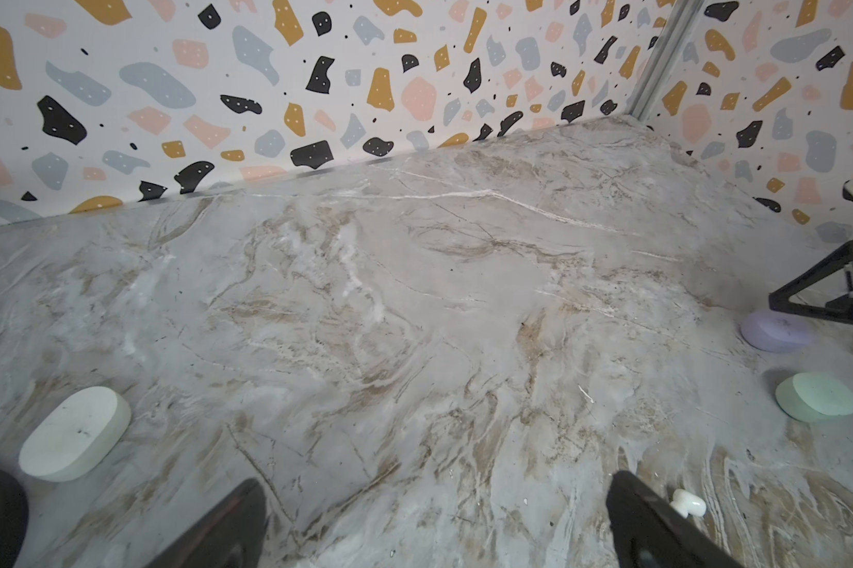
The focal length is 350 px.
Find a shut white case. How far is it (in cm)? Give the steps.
Pixel: (74, 434)
Edge pixels: (50, 412), (100, 461)
Size in the image = sqrt((100 - 50)^2 + (461 - 412)^2) = 70 px
Actual size: about 4.8 cm
Depth = focal length * actual size / size in the image = 350 * 4.8 / 70 = 24.0 cm
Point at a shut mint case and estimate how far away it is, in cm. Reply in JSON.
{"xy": [817, 396], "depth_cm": 31.6}
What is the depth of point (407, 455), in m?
0.275
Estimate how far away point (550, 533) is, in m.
0.253
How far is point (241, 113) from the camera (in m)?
0.426
